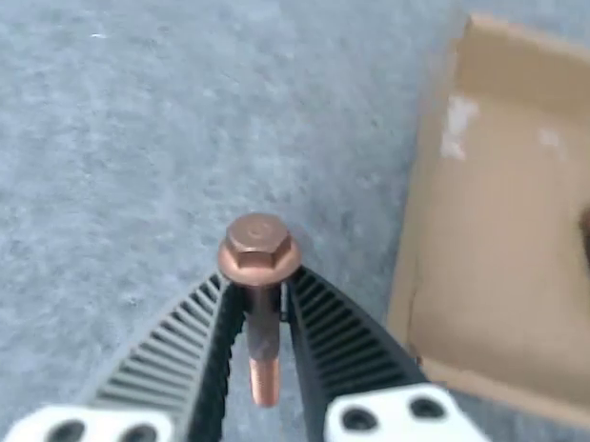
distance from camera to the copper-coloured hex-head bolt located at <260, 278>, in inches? Around 4.3 inches.
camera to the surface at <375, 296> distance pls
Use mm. Around 233 millimeters.
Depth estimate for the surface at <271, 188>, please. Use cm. Around 24.3 centimeters.
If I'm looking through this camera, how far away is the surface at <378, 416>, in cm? Around 7.1 centimeters.
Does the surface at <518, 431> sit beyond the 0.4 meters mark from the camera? No.
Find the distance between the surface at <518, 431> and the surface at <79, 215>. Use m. Around 0.236 meters.
